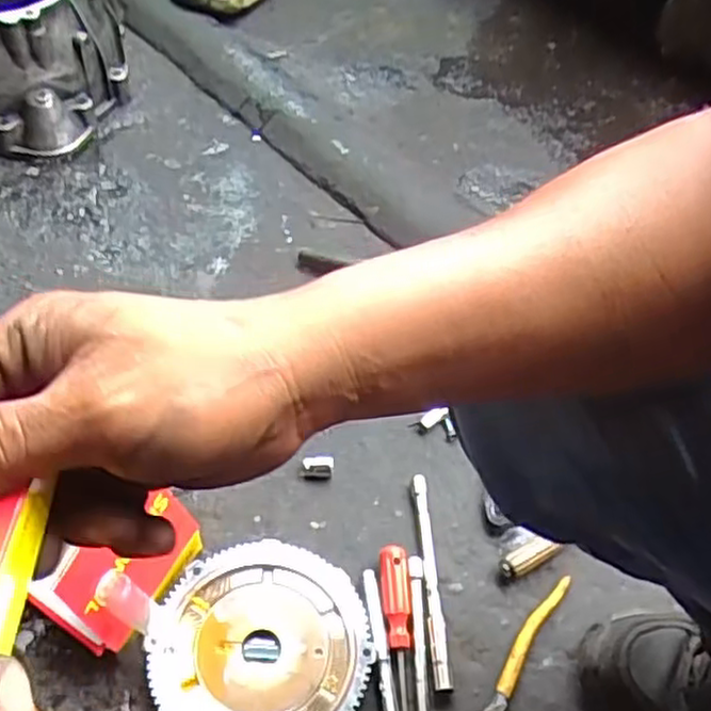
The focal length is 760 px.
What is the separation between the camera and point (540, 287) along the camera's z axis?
0.286 metres

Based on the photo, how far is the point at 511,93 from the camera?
1252 mm

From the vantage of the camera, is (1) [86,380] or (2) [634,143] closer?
(1) [86,380]

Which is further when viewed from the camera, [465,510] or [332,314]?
[465,510]

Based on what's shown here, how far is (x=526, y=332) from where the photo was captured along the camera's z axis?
288 millimetres

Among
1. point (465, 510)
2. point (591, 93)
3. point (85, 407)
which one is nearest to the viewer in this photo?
point (85, 407)

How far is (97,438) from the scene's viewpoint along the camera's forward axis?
0.720 ft

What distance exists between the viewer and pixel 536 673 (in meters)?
0.661

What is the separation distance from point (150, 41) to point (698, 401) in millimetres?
1128

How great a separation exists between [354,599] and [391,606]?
3.4 cm

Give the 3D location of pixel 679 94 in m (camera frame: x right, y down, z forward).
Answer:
(0.571, -0.458, 1.375)

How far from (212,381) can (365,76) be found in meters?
1.109

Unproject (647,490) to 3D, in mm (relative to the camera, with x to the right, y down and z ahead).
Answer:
(145, 67, 376)

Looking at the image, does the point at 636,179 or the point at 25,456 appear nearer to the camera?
the point at 25,456

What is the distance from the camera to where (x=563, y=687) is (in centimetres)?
65.9

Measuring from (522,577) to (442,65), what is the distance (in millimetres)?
924

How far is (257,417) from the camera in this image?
0.247 m

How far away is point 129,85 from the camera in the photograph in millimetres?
1124

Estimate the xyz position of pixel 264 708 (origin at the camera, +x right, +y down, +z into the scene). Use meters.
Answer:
(-0.074, 0.287, 0.601)

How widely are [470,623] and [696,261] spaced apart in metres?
0.484

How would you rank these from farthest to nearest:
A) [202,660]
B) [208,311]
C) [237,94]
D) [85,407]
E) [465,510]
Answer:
[237,94] > [465,510] > [202,660] > [208,311] > [85,407]

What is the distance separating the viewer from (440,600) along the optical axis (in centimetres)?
69.1

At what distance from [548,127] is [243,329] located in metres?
1.089
